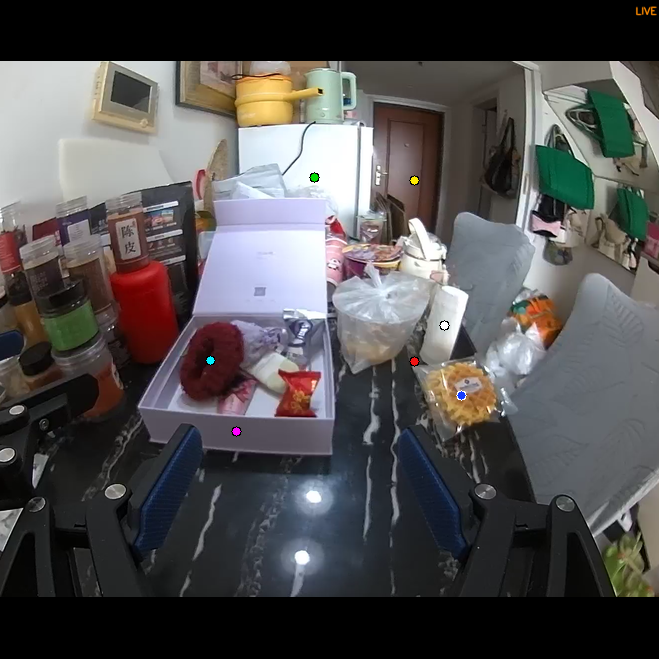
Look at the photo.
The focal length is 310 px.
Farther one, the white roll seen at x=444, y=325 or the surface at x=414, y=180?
The surface at x=414, y=180

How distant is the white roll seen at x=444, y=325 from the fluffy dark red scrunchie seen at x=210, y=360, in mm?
341 mm

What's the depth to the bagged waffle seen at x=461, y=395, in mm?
353 mm

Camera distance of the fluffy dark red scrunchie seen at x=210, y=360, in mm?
367 mm

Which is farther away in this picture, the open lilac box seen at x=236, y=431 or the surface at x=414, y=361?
The surface at x=414, y=361

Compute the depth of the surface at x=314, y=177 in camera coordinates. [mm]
1053 mm

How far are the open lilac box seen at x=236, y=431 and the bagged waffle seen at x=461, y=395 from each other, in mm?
271 mm

